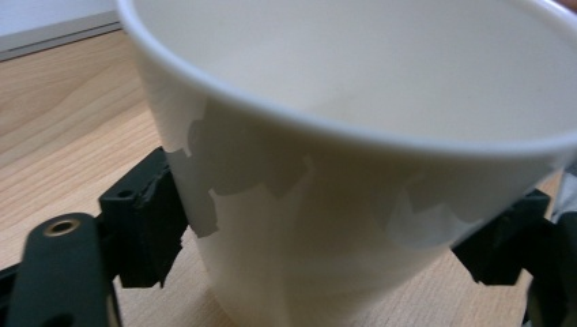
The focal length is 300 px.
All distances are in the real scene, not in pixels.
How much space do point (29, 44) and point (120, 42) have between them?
0.05 m

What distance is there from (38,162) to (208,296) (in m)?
0.11

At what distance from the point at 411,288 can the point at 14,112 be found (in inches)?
8.60

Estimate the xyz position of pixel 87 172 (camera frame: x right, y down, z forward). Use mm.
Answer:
(-96, 4, 141)

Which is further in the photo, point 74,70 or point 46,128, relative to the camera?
point 74,70

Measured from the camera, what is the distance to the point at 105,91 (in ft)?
0.59

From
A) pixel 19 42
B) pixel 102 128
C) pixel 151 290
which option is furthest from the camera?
pixel 19 42

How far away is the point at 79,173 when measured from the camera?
0.14 metres

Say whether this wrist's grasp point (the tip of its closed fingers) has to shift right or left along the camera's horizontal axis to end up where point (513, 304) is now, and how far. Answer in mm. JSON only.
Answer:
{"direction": "right", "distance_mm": 84}

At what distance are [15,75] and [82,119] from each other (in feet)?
0.20

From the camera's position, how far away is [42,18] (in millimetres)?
198

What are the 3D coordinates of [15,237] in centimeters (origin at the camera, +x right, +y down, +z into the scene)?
(-10.8, 2.9, 11.6)

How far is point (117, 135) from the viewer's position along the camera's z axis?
0.521ft

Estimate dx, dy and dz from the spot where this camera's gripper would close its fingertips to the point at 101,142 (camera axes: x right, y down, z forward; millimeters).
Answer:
(-108, -13, 42)

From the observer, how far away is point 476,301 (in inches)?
4.75

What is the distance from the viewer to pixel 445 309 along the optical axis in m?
0.12

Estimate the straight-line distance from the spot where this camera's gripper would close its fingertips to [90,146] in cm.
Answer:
11.9

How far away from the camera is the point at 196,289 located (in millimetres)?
113

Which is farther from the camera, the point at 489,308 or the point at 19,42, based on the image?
the point at 19,42

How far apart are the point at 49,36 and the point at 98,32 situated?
3.1 cm

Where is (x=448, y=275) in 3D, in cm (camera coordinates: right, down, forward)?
(6.9, 4.8, 12.7)

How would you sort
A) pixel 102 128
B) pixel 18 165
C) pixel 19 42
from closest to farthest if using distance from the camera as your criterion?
pixel 18 165, pixel 102 128, pixel 19 42

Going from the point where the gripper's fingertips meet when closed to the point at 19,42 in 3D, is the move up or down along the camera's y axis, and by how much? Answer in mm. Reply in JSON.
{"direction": "up", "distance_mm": 79}

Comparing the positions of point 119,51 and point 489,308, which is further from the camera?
point 119,51

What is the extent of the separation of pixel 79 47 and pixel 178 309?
0.656 feet

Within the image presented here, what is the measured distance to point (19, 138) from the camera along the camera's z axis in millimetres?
149

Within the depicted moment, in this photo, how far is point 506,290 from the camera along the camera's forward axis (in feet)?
0.41
